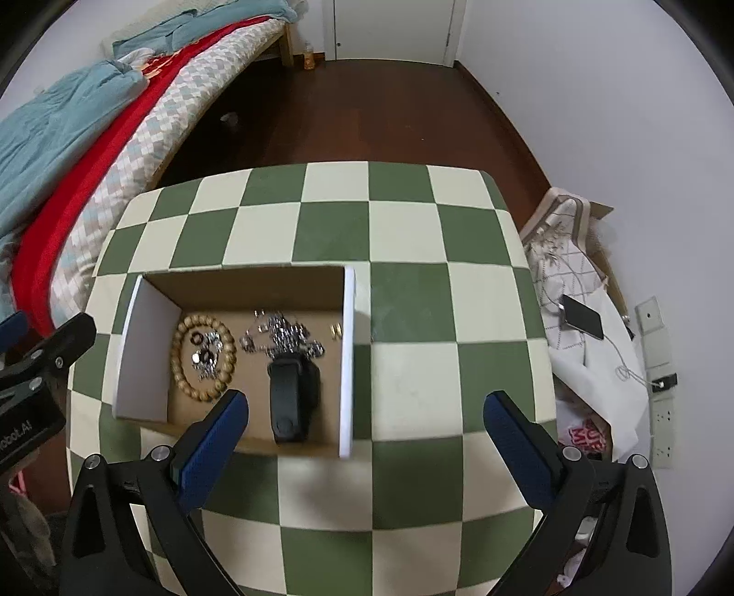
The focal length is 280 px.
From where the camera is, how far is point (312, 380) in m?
0.207

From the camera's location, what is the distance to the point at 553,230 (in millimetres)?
547

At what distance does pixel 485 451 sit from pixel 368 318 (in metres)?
0.156

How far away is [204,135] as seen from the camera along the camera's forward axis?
105.0 centimetres

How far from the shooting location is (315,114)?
3.583 ft

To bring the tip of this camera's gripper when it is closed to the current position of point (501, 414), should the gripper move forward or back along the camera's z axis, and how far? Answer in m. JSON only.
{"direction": "back", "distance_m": 0.035}

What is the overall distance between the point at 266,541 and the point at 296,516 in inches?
1.60

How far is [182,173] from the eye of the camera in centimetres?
94.1

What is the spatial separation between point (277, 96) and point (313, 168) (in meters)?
1.407

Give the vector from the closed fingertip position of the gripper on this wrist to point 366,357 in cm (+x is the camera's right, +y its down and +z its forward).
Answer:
(0.0, 0.2, 10.5)

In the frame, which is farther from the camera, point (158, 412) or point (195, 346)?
point (195, 346)

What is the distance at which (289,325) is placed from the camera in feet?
0.781

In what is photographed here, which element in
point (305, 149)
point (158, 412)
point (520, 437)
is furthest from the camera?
point (305, 149)

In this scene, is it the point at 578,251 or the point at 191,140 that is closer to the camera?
the point at 578,251

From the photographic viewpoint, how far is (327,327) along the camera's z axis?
24.2 cm

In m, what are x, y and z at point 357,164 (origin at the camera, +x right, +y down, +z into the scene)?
(-0.010, -0.185, 0.322)

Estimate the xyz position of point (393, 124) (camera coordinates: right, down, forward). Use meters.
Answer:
(0.126, -0.842, 1.065)

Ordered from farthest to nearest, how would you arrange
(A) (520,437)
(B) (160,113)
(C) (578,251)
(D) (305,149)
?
(D) (305,149) → (C) (578,251) → (B) (160,113) → (A) (520,437)

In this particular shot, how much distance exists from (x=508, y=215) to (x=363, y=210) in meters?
0.178

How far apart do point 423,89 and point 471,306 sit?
164.2cm

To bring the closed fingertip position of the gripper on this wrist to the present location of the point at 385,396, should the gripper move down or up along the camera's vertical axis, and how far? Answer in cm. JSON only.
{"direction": "down", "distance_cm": 3.3}

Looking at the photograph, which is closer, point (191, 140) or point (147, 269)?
point (147, 269)

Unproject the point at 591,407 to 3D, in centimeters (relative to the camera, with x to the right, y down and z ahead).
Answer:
(45.0, 19.0, 40.5)

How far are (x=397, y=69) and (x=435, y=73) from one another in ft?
0.899

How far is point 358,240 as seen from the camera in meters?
0.278

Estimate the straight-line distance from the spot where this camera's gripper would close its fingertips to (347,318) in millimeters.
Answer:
54

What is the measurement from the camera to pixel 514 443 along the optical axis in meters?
0.081
